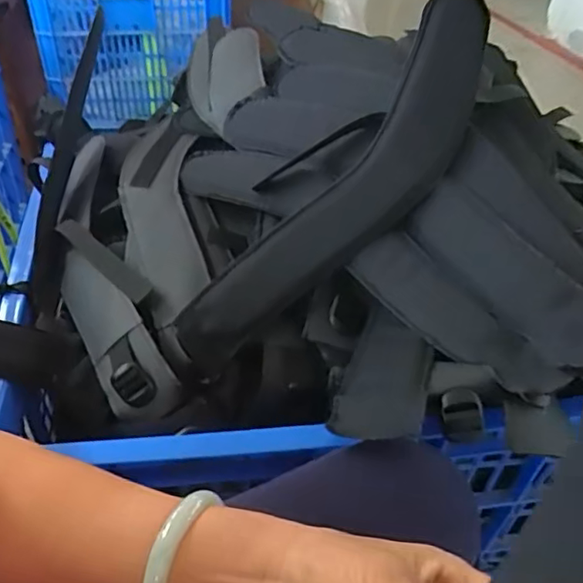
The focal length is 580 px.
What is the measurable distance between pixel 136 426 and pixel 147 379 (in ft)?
0.147

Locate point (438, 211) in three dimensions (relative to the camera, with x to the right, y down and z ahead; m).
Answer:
(0.138, -0.075, 0.565)

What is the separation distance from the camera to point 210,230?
0.637 meters

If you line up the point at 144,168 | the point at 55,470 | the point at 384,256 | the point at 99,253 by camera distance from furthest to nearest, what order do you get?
1. the point at 144,168
2. the point at 99,253
3. the point at 384,256
4. the point at 55,470

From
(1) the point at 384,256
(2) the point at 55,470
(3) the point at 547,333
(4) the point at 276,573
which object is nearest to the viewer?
(4) the point at 276,573

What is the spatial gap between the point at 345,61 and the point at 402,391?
411 millimetres

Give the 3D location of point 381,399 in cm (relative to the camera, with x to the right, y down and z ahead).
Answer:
(6.5, 7.8, 42.3)

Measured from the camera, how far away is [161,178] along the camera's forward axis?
678 mm

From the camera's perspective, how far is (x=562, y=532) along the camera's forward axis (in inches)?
9.46

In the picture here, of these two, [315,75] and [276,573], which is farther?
[315,75]

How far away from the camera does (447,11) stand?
23.69 inches

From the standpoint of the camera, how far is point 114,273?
23.44 inches

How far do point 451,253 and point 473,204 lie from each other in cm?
5.2

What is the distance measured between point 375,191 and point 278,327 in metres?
0.162

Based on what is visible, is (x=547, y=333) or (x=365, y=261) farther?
(x=365, y=261)

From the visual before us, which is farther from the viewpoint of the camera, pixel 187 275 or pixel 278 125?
pixel 278 125

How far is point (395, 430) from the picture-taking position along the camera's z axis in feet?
1.282

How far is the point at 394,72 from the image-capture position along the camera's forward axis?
0.648m

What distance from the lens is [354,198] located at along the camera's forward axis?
573 millimetres

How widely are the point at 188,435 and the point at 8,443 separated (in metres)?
0.180

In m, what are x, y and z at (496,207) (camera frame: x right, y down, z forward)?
(0.186, -0.076, 0.551)

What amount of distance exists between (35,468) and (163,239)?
341 mm

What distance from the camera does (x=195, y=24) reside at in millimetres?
1163
